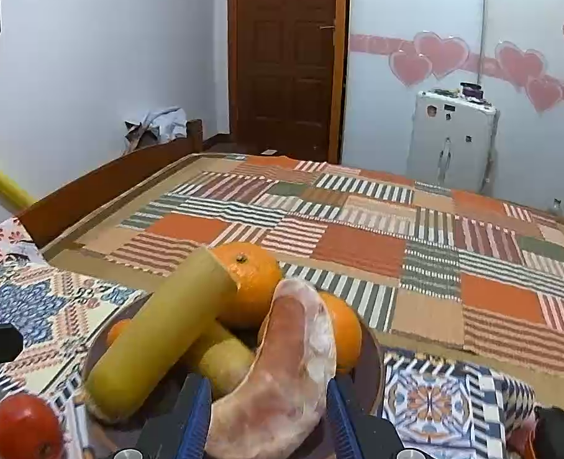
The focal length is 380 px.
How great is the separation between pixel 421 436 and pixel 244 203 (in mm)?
838

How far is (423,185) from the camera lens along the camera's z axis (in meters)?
1.19

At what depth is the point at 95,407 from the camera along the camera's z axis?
174 mm

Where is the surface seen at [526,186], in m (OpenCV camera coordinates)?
(1.329, -0.286, 1.794)

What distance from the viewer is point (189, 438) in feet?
0.26

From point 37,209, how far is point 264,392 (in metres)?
0.80

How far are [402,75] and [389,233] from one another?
4.375 ft

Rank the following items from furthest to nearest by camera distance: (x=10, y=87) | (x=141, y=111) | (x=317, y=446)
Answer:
(x=141, y=111), (x=10, y=87), (x=317, y=446)

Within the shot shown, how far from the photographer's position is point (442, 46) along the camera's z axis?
1.70 m

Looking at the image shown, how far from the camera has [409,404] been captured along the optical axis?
228mm

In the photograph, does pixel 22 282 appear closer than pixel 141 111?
Yes

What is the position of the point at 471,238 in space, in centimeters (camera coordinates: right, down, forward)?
(47.3, 0.7, 87.9)

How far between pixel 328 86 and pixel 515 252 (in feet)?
6.58

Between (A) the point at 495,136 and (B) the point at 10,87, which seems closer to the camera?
(B) the point at 10,87

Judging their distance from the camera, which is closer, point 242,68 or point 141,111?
point 141,111

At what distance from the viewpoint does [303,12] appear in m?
2.36

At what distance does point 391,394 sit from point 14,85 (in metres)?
1.60

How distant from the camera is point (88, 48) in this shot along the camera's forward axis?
1.50 m

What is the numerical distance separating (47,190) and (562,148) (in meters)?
2.52

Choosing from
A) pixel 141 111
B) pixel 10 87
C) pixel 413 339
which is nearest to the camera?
pixel 413 339

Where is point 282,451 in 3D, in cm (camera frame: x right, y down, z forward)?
(0.1, 10.7, 16.4)

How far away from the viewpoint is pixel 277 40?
250.8 cm

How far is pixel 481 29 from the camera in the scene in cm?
157.9
